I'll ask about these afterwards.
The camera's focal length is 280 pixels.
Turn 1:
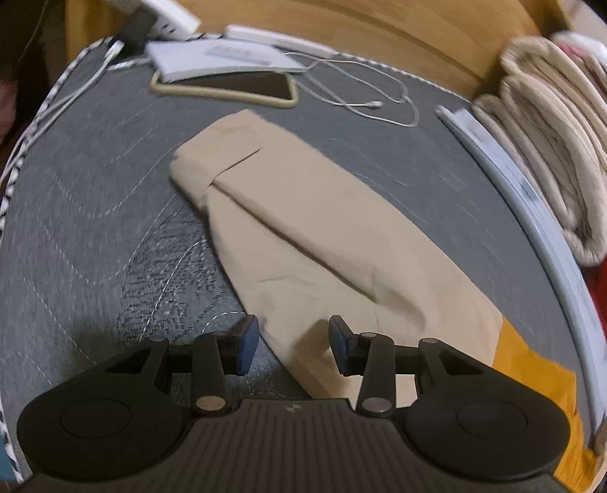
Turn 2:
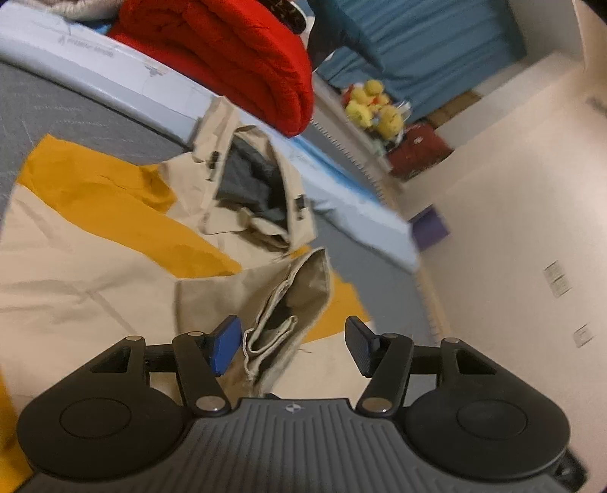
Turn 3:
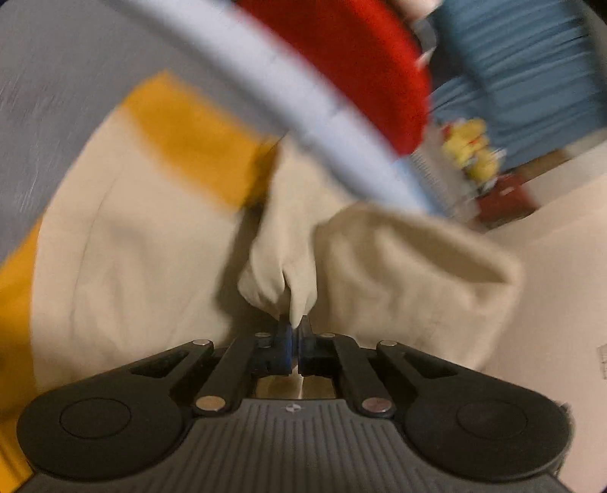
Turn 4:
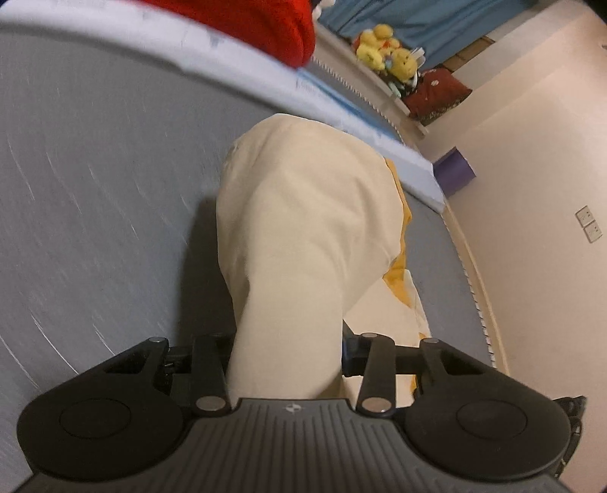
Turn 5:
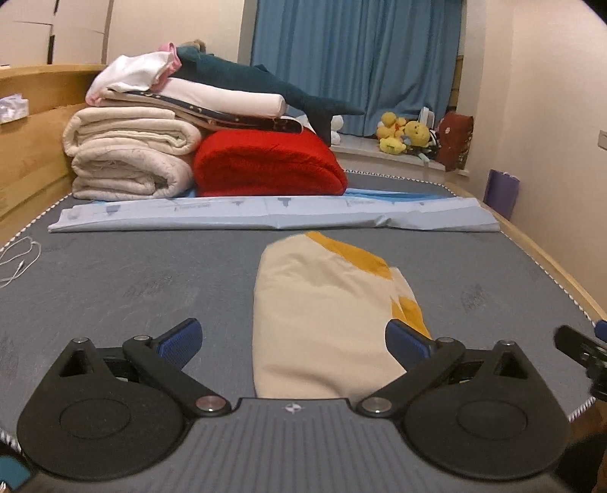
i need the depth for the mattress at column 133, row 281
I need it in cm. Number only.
61.1
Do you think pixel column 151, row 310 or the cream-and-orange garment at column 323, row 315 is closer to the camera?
cream-and-orange garment at column 323, row 315
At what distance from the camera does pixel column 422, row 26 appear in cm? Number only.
164.0
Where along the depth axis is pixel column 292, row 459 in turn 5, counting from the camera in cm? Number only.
4.4
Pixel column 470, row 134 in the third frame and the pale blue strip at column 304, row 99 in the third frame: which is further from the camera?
pixel column 470, row 134 in the third frame
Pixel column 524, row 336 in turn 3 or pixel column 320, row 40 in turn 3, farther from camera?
pixel column 524, row 336 in turn 3
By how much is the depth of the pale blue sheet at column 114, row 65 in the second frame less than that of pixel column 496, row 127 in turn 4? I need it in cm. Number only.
92.3
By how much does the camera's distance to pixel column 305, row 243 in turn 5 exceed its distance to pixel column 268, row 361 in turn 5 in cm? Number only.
20.8
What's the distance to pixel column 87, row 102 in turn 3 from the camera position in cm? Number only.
17.2
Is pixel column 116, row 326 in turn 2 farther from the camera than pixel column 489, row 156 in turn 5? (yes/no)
no
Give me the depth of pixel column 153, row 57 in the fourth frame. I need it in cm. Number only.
34.6
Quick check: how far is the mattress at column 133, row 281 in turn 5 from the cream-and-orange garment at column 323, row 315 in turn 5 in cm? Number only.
46.5
